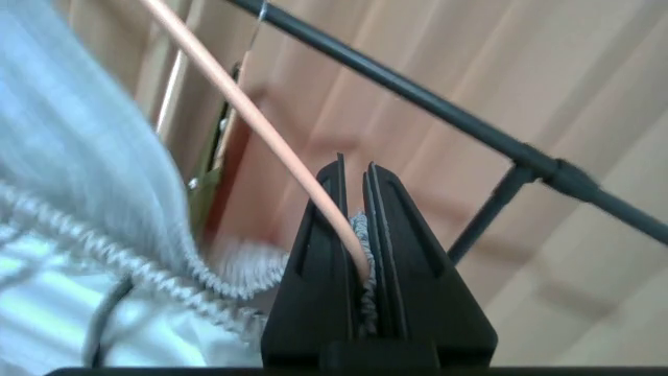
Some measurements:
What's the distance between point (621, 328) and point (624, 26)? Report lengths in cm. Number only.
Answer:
58.2
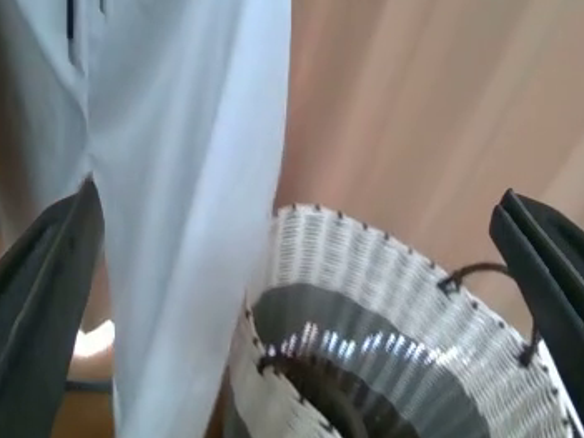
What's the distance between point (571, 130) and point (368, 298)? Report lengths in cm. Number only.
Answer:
39.8
